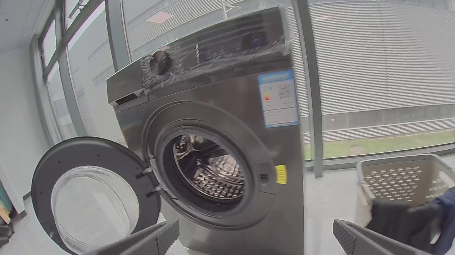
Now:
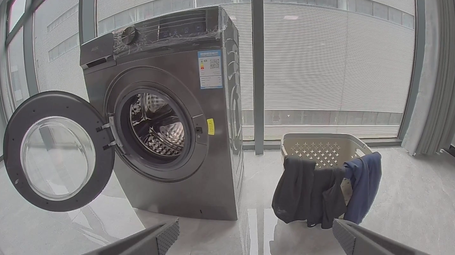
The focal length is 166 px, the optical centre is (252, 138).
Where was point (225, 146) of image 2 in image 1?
[297, 191]
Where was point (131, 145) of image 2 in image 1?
[179, 190]
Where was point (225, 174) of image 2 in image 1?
[297, 224]
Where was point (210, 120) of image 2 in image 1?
[280, 167]
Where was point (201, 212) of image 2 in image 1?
out of view
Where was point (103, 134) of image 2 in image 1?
[145, 181]
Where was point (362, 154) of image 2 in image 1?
[448, 180]
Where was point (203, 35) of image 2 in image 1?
[264, 51]
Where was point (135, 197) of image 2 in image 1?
[186, 238]
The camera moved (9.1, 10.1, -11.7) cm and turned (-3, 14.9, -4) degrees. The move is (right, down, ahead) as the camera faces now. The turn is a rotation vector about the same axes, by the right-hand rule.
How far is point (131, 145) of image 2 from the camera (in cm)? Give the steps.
In image 1: (179, 190)
Lens distortion: too large to triangulate
Depth ≈ 58.3 cm
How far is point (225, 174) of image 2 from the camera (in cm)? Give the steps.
In image 1: (297, 224)
Lens distortion: too large to triangulate
Depth ≈ 59.3 cm
